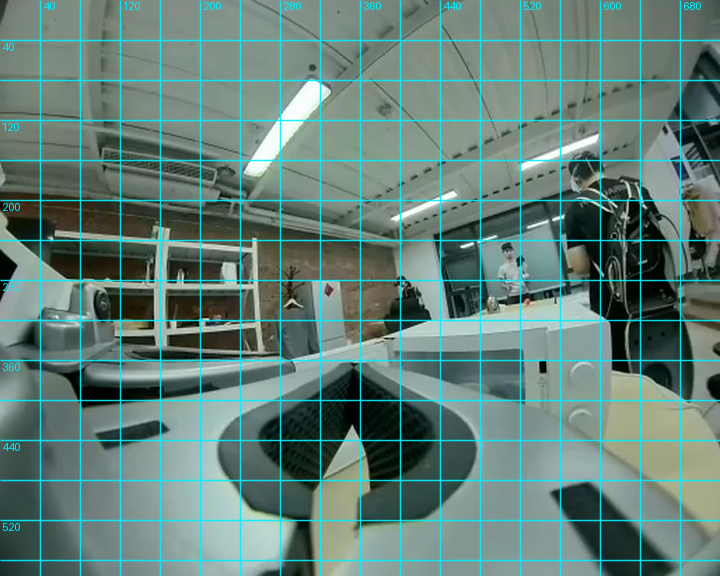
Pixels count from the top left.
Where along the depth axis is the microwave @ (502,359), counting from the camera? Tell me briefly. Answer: I'd say 55 cm.
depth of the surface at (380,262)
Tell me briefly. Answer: About 507 cm from the camera.
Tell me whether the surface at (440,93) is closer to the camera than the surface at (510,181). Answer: yes
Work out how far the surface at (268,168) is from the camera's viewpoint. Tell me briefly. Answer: Roughly 203 cm from the viewpoint.
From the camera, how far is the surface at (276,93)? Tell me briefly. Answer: 127 cm from the camera.
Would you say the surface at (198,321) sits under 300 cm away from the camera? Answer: yes
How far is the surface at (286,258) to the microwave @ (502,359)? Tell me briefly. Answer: Around 322 cm, point to point.
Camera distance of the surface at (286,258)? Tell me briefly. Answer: It's 326 cm away.
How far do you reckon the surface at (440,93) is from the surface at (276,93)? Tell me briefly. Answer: Straight line: 151 cm.
